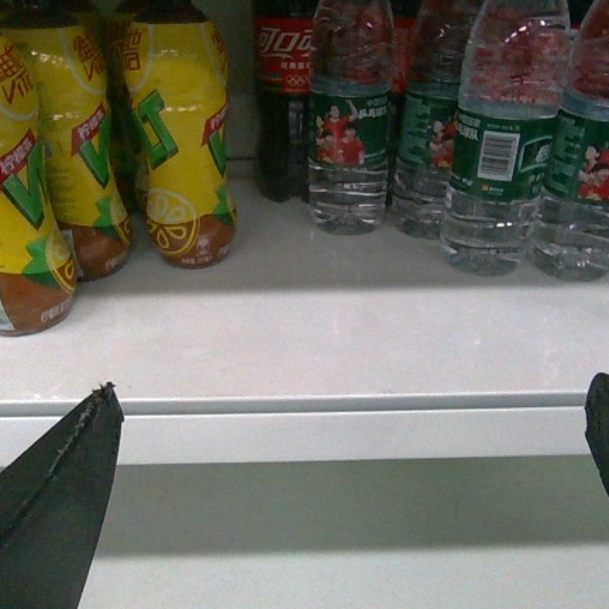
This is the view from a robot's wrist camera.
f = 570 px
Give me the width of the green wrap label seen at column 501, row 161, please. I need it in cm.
roughly 6.0 centimetres
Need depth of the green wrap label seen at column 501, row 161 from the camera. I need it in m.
roughly 0.370 metres
